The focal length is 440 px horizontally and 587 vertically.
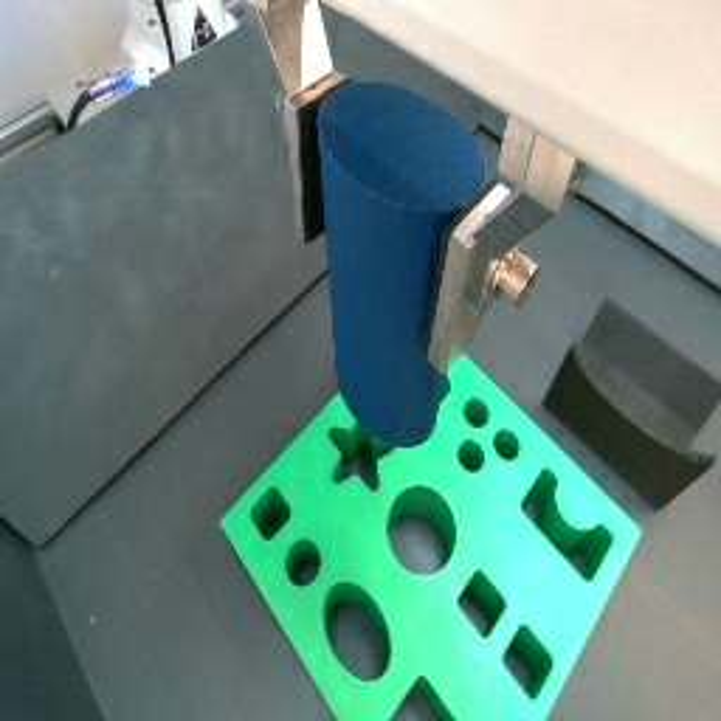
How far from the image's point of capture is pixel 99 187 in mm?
337

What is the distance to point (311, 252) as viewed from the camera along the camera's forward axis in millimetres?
503

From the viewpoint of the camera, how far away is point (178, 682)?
341 millimetres

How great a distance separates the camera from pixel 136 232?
37.2 centimetres

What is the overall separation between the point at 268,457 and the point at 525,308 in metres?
0.30

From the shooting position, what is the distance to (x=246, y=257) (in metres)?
0.46

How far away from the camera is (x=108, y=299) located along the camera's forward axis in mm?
372

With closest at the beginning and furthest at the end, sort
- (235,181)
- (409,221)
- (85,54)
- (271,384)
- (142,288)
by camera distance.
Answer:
(409,221) < (142,288) < (235,181) < (271,384) < (85,54)

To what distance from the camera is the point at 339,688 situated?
0.963 feet

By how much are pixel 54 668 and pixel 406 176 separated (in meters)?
0.37

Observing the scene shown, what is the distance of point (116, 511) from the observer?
0.40 metres

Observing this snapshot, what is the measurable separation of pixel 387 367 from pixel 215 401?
0.33 meters

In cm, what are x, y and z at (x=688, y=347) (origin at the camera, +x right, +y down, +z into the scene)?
(35.7, -1.3, 46.3)

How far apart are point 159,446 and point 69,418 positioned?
0.08m

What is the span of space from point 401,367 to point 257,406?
1.002ft

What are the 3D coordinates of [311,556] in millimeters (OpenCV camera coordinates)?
(-33, 118, 358)

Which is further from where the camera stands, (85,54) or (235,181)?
(85,54)

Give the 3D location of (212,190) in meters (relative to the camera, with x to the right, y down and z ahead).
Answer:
(-0.129, -0.121, 0.408)

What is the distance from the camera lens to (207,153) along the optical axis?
389 millimetres

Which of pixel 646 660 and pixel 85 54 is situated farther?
pixel 85 54

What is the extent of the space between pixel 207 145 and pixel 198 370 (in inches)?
6.44

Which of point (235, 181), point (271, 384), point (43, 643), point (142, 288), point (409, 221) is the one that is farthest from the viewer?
point (271, 384)

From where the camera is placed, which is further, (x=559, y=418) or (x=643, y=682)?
(x=559, y=418)
